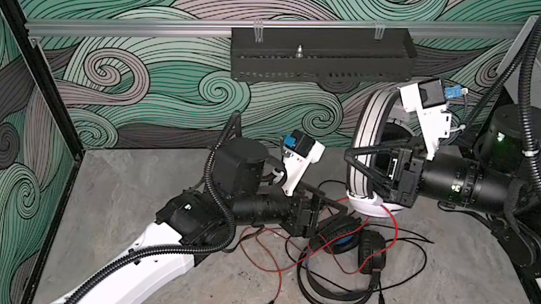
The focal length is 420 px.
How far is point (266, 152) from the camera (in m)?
0.56
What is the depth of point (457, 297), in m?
0.95
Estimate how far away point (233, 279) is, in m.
0.98
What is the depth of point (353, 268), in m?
0.99
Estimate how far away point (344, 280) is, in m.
0.98
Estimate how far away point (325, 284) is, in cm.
97.0
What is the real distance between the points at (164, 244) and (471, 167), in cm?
36.6
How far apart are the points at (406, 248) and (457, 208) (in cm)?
20.6
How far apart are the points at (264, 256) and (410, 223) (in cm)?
38.4
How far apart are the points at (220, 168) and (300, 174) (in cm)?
13.2
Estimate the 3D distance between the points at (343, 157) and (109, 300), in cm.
33.4
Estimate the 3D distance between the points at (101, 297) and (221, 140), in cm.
23.6
